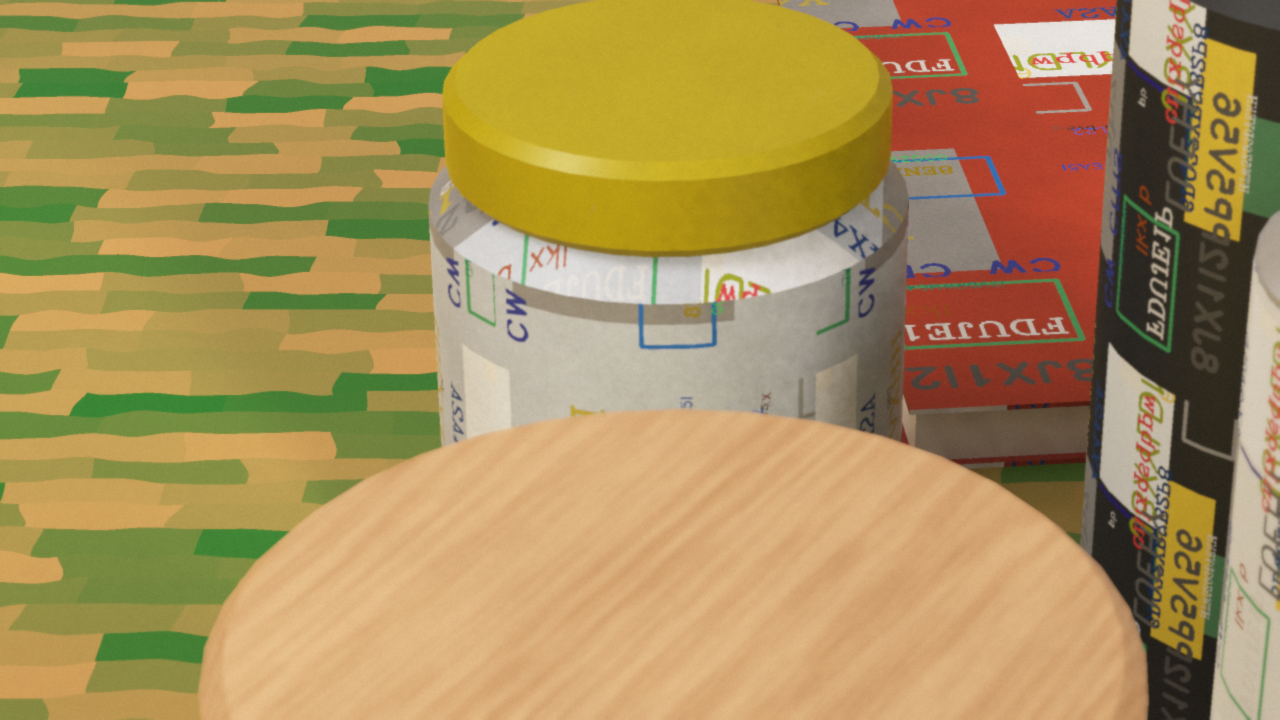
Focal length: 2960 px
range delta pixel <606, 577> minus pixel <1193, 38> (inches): -6
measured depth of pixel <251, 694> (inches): 9
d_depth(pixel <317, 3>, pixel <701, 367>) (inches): 12
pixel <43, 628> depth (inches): 20
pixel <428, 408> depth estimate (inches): 22
